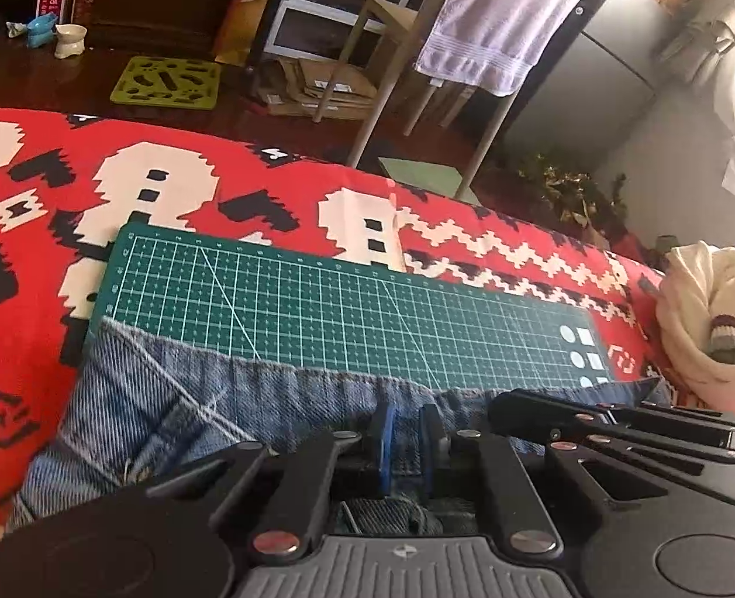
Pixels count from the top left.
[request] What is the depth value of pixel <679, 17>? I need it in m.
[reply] It's about 1.036 meters away.
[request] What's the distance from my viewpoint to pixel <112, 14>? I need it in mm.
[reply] The depth is 1049 millimeters.
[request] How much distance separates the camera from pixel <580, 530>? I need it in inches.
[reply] Roughly 2.5 inches from the viewpoint.
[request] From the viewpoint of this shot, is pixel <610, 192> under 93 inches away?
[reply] Yes.
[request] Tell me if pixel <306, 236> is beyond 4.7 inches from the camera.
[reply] Yes.
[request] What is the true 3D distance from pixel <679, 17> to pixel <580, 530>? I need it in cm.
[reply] Best guess: 182.0 centimeters.
